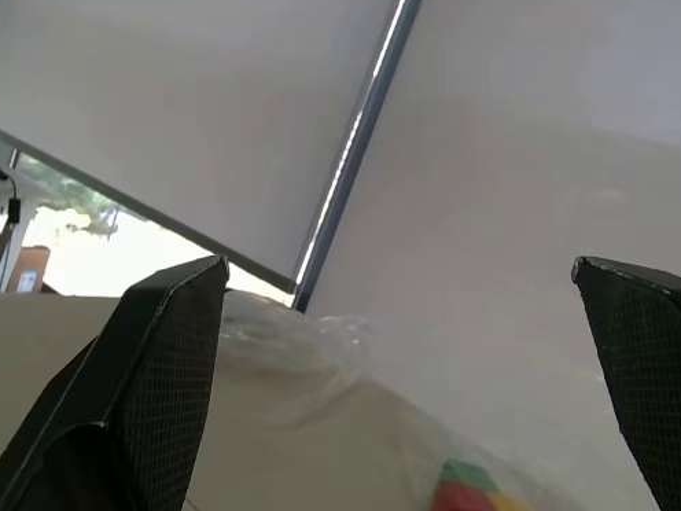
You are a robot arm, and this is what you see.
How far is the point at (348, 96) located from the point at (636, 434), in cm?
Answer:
82.2 cm
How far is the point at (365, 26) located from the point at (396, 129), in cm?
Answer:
17.1 cm
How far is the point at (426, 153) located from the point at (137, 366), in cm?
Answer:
78.0 cm
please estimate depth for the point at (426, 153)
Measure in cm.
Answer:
81.1 cm
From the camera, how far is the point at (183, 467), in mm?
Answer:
78 mm
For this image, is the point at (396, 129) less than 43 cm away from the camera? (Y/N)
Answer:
N
